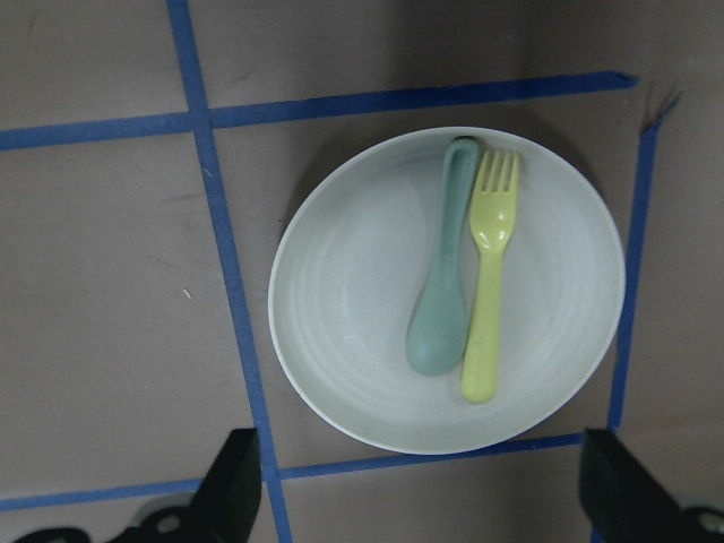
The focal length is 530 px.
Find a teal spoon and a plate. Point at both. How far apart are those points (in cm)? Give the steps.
Teal spoon: pixel (438, 325), depth ≈ 31.6 cm
Plate: pixel (355, 248), depth ≈ 30.6 cm
Difference across the image ≈ 6.7 cm
Depth difference = 31.6 - 30.6 = 1.0 cm
Straight-line distance = sqrt(difference across the image^2 + depth difference^2) = sqrt(6.7^2 + 1.0^2) = 6.8 cm
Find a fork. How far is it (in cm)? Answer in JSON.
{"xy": [493, 203], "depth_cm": 28.2}
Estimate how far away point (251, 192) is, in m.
0.29
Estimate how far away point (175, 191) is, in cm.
28.7
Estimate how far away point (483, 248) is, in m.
0.30
